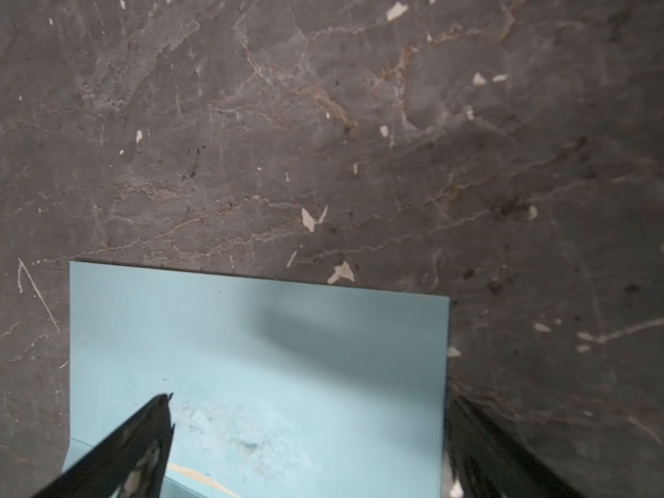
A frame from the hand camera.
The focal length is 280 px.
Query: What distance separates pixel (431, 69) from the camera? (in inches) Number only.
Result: 3.9
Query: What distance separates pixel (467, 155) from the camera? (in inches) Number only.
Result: 3.8
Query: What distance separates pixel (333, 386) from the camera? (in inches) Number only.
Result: 4.5
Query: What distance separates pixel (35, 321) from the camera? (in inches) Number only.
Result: 7.5
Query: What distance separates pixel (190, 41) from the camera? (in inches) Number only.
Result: 5.2
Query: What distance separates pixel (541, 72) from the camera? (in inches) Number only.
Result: 3.5
